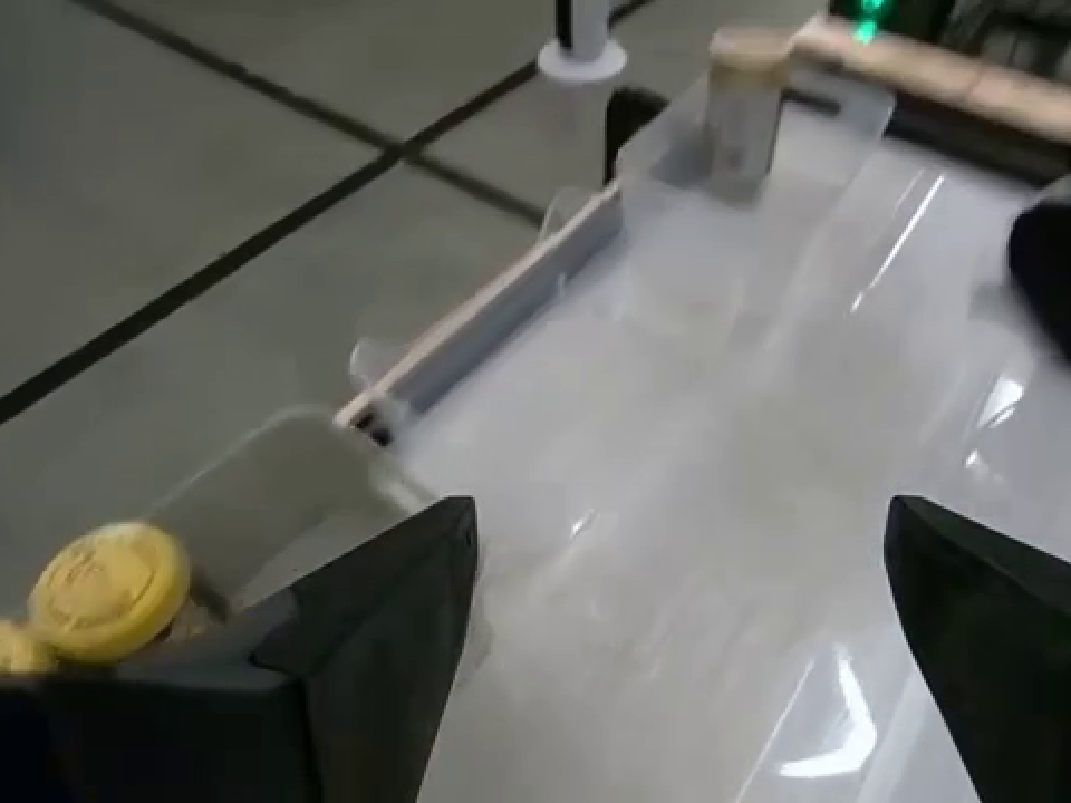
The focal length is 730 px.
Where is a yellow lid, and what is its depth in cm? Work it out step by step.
Position in the image: (110, 592)
Opposite edges: (61, 552), (161, 630)
Size in pixels = √((161 - 61)² + (630 - 552)²) = 127 px
True size ≈ 4.8 cm
Depth = focal length · true size / size in pixels = 730 · 4.8 / 127 = 27.6 cm
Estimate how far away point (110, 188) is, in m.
1.915
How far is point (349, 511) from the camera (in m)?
0.388
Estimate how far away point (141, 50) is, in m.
2.385
